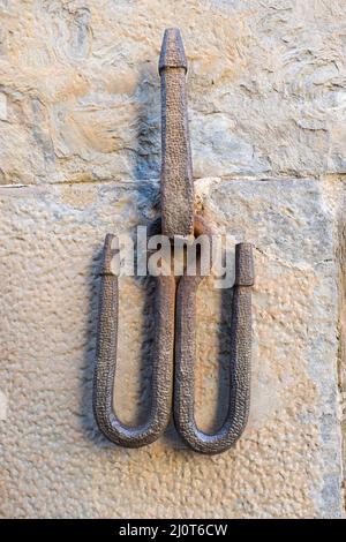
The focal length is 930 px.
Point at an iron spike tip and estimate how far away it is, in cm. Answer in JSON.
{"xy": [172, 51], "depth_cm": 97.6}
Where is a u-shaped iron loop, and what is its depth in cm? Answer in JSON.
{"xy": [110, 361], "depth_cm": 94.9}
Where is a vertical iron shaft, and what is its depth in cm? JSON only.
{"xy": [175, 140], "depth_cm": 96.1}
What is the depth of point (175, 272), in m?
0.98
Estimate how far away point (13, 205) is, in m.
1.02
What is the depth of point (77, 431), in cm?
96.7
